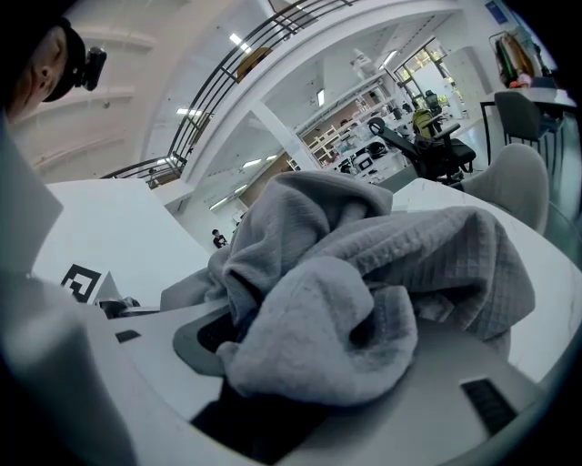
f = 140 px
4 meters: is pixel (357, 126) farther than that from the camera? (Y/N)

N

So how far is pixel (203, 126) from pixel (179, 238) in metres? No need to be exact.

3.0 meters

Depth order question: does pixel (194, 185) come after pixel (179, 238) going away from the camera? (Y/N)

Y

Work out how far pixel (194, 185) is from pixel (299, 142). (in metres) No need to be exact.

2.8 meters

By what amount is pixel (203, 126) deeper than pixel (240, 123) in metres? No need to be exact.

0.3 meters

What's the distance to pixel (348, 151) from the camera position in metres? No need to be exact.

2.0 meters

Is pixel (299, 142) in excess of 1 meter from the lens? (Y/N)

Y

